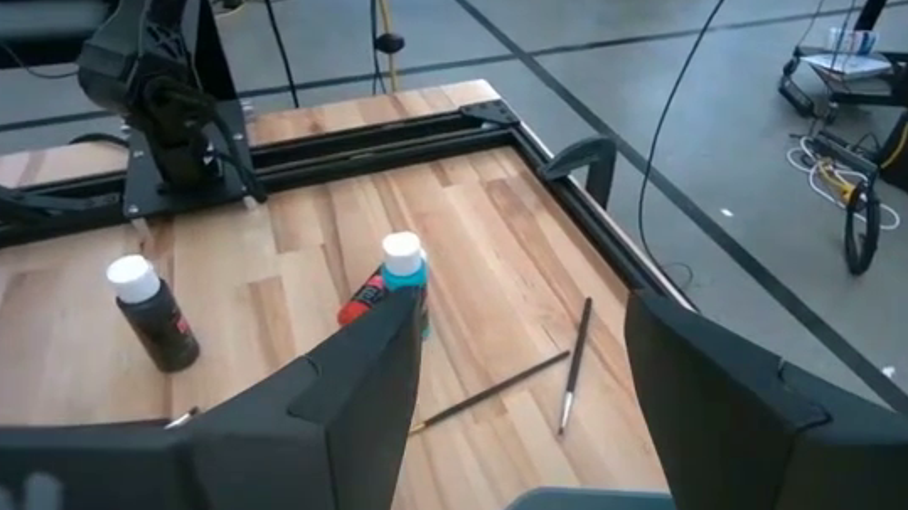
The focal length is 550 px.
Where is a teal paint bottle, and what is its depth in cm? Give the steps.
Location: (406, 256)
Opposite edges: (386, 286), (427, 284)
Span in pixels = sqrt((427 - 386)^2 + (286 - 284)^2) = 41 px
Real span: about 3.0 cm
Depth = focal length * real span / span in pixels = 550 * 3.0 / 41 = 40.2 cm
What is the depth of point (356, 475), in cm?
6.8
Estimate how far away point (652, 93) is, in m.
2.619
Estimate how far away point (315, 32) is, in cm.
302.1
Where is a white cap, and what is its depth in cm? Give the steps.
Location: (133, 276)
Opposite edges: (121, 257), (145, 300)
Span in pixels = sqrt((145 - 121)^2 + (300 - 257)^2) = 49 px
Real span: about 3.4 cm
Depth = focal length * real span / span in pixels = 550 * 3.4 / 49 = 38.2 cm
